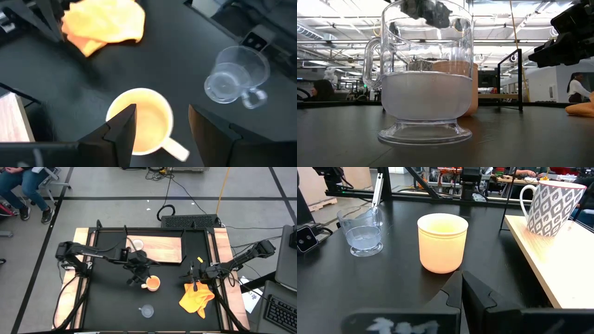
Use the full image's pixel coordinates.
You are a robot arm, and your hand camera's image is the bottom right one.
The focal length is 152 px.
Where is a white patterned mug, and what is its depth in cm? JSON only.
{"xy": [554, 206], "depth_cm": 28.9}
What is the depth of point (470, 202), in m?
0.633
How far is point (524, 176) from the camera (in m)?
1.912
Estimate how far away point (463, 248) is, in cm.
27.5
